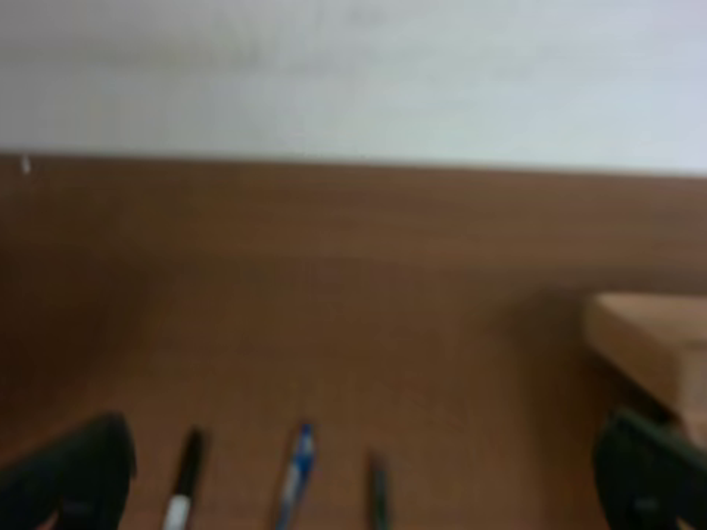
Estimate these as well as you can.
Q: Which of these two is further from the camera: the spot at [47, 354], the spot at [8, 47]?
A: The spot at [8, 47]
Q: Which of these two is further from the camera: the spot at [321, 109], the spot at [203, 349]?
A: The spot at [321, 109]
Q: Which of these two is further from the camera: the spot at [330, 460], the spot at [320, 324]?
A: The spot at [320, 324]
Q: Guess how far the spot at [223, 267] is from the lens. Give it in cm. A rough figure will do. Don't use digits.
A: Forty-nine centimetres
